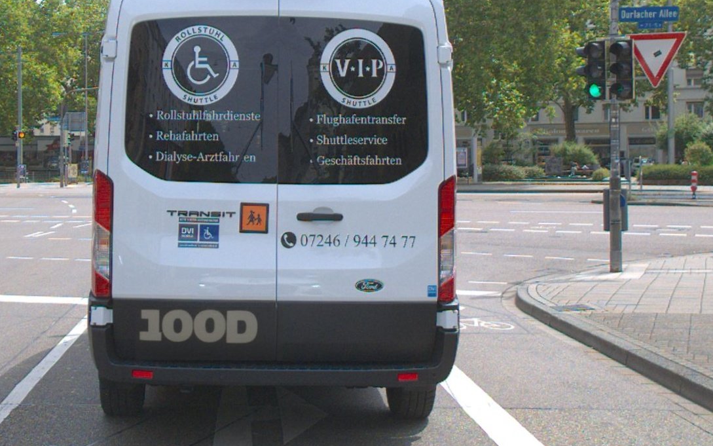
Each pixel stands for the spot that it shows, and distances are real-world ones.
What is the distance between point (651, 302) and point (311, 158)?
6594 millimetres

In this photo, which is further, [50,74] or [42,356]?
[50,74]

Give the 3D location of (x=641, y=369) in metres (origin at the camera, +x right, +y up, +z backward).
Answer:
(2.14, -1.05, -8.32)

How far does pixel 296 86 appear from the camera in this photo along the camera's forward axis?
5.28 m

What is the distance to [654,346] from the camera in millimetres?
8552

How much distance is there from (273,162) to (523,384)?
315 cm

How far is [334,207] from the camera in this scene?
5.29 m

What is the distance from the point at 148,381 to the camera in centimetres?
489

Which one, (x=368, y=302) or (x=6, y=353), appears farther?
(x=6, y=353)

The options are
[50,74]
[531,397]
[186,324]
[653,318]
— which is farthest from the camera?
[50,74]

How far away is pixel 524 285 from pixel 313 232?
315 inches

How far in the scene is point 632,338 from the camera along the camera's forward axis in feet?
29.4

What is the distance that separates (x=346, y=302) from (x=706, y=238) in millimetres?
16628

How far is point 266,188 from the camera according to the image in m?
5.26

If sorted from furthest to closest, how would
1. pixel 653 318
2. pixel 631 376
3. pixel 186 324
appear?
pixel 653 318 > pixel 631 376 > pixel 186 324

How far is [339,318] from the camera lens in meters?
5.23

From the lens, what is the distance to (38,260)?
1674cm

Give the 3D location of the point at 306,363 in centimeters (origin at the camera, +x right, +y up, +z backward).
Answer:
(-25, -66, -527)

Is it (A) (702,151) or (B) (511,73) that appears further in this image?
(B) (511,73)

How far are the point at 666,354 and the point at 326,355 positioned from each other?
3902 millimetres

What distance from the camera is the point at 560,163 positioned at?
2904 inches

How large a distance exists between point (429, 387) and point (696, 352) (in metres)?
3.72

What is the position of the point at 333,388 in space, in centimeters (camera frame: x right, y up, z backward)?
(-11, -76, -520)
